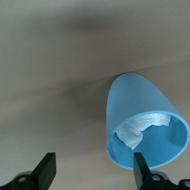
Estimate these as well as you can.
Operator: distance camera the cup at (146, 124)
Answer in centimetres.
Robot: 19.9 cm
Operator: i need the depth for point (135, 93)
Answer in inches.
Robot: 6.6 in
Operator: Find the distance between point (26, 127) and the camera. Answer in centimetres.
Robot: 27.3 cm
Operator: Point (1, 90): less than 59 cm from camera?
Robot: yes
